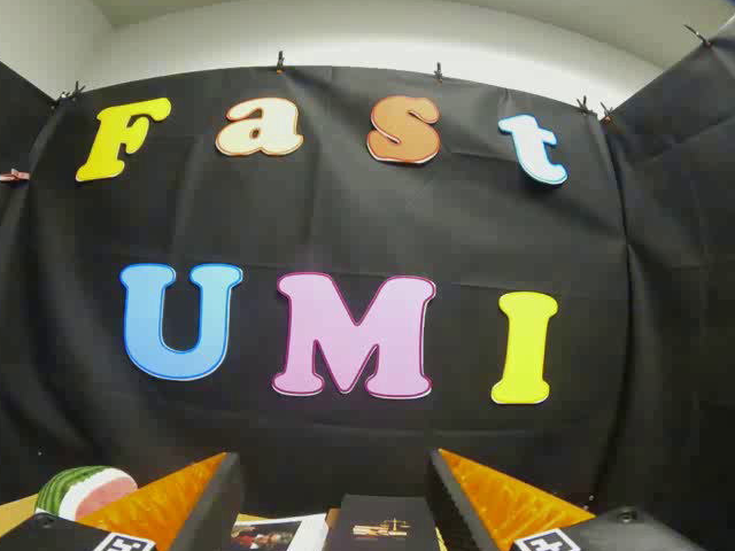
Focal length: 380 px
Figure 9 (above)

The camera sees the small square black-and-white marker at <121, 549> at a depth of 4.9 centimeters.
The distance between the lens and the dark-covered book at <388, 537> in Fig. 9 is 44.1 centimeters.
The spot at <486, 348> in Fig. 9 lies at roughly 85.6 centimeters from the camera.
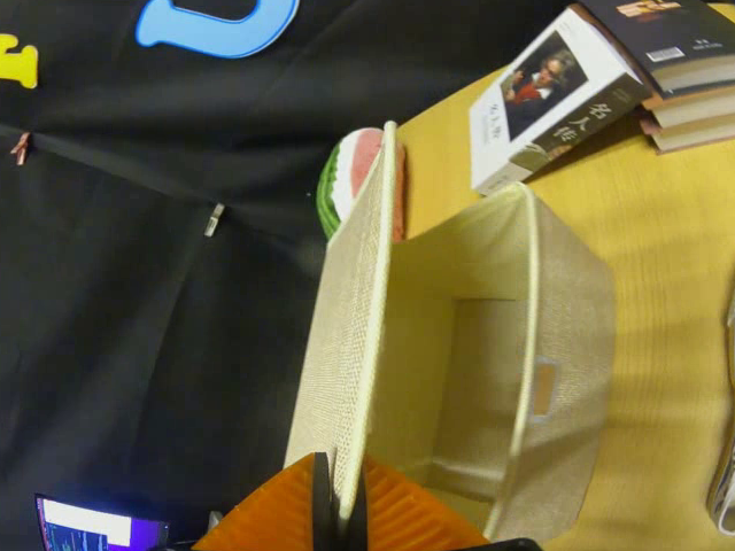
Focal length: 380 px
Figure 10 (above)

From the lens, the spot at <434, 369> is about 43.4 centimeters away.
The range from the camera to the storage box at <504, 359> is 38.8 centimeters.
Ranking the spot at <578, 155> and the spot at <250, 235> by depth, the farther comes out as the spot at <250, 235>.
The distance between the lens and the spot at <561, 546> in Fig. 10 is 22.4 centimeters.
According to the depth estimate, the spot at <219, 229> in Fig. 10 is 109.6 centimeters from the camera.
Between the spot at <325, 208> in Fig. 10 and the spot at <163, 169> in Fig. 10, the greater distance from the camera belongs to the spot at <163, 169> in Fig. 10.
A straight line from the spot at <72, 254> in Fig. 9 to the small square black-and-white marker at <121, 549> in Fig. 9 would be 110.5 centimeters long.
